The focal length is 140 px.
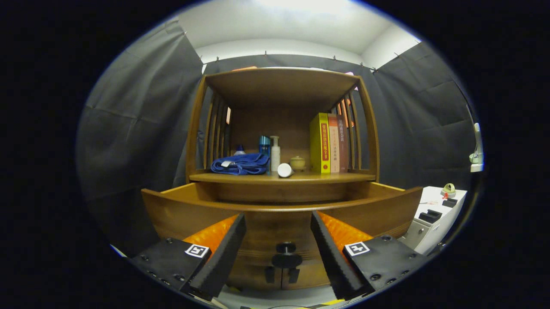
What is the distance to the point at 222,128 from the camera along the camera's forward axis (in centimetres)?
58.9

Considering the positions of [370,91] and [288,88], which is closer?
[288,88]

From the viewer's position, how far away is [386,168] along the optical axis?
102.0cm

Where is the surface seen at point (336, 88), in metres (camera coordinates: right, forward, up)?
(0.229, 0.459, 0.331)

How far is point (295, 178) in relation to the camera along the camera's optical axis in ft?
1.196

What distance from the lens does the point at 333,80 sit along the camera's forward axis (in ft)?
1.342

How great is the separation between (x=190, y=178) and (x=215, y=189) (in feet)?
0.456

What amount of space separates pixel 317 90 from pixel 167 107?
35.49 inches

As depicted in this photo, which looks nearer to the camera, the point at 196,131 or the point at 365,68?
the point at 196,131

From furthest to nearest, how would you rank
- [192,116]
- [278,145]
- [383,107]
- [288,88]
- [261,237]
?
1. [383,107]
2. [278,145]
3. [288,88]
4. [192,116]
5. [261,237]

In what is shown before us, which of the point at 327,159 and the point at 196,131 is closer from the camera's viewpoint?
the point at 196,131

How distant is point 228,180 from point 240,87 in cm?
40.5

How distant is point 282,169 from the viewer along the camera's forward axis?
37.5 cm

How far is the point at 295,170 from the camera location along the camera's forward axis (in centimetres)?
62.5

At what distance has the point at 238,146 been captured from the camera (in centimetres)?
66.4

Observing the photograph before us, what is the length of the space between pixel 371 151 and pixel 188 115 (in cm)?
119.5

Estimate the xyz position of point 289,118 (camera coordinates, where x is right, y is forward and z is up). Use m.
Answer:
(0.055, 0.718, 0.254)

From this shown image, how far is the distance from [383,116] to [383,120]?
0.061 meters

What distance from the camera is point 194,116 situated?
0.352 m

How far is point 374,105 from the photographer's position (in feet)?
3.559

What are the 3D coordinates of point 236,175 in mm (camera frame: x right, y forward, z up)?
(-132, 422, -54)

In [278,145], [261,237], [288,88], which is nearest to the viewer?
[261,237]

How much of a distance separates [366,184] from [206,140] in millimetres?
545
